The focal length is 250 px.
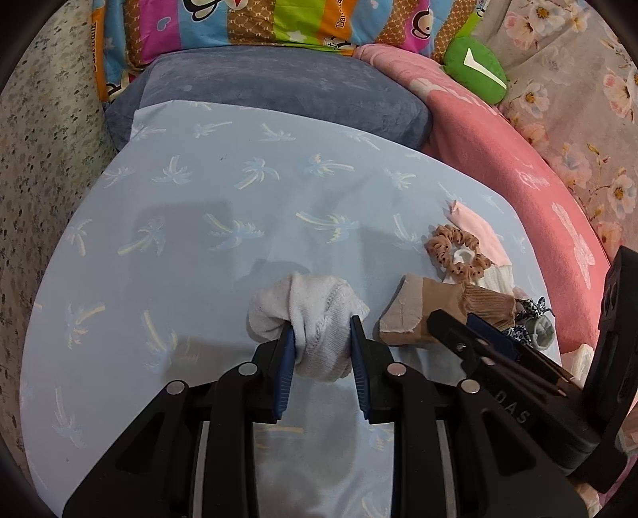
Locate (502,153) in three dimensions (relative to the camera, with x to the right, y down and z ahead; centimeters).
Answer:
(41.1, -24.8, 41.4)

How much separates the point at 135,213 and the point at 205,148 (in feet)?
0.37

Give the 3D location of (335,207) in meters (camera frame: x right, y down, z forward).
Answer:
(0.011, -0.052, 0.233)

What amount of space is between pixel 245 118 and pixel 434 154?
1.780ft

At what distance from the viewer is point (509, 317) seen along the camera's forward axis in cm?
16.7

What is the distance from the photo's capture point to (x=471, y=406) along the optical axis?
0.05 meters

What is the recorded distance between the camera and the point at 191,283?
0.16 metres

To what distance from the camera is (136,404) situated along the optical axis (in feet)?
0.35

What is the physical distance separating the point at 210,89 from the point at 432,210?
1.323 feet

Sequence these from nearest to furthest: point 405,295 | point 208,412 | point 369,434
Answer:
point 208,412, point 369,434, point 405,295

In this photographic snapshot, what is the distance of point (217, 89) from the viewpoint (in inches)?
12.46

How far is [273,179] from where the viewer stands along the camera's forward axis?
9.16 inches

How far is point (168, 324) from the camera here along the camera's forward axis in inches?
5.61

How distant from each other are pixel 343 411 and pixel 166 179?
0.855 ft

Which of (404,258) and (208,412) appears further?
(404,258)

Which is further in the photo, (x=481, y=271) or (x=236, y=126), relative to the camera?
(x=236, y=126)

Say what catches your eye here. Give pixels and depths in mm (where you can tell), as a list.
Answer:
- floral fabric [577, 99]
- green plush toy [474, 67]
- bunched white sock [311, 314]: 112 mm
- pink blanket [518, 159]: 432 mm
- grey-blue pillow [278, 95]: 369 mm

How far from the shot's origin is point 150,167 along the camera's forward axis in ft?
0.67
